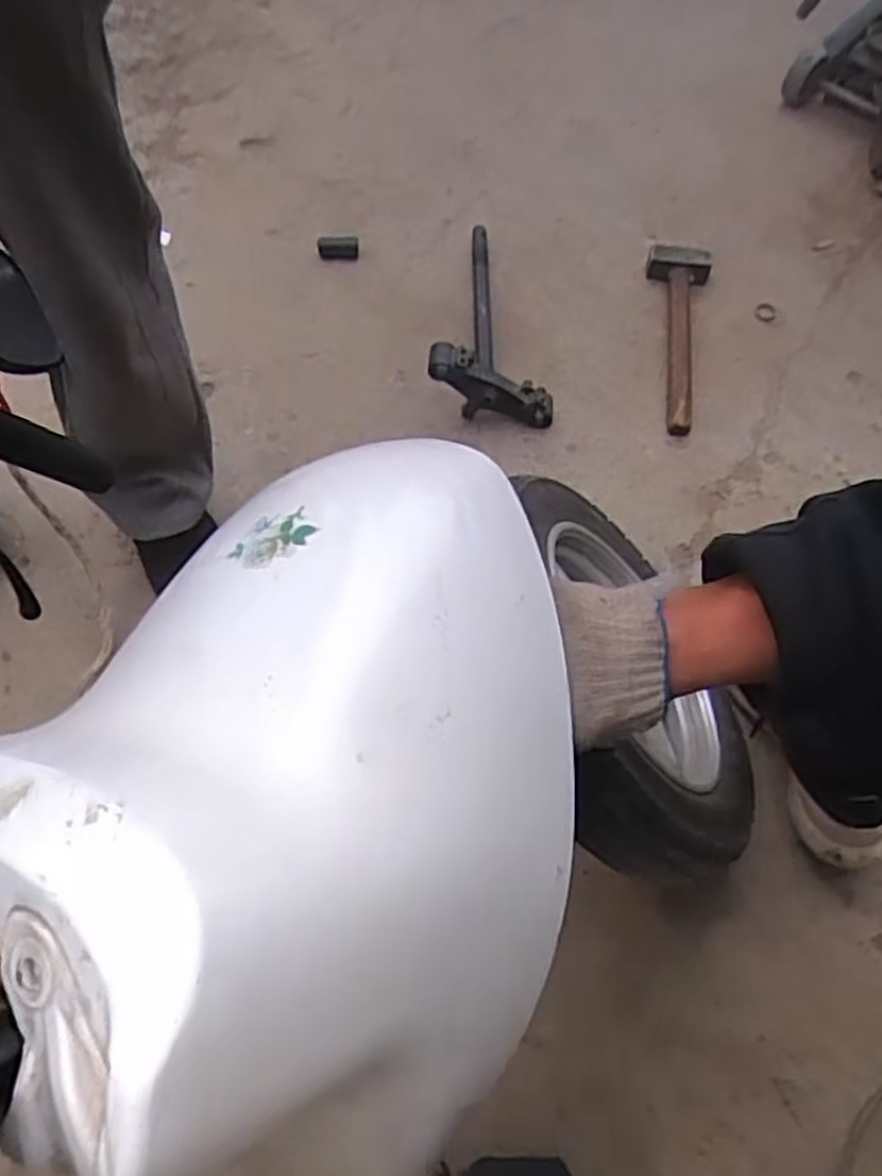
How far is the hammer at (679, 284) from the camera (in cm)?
119.9
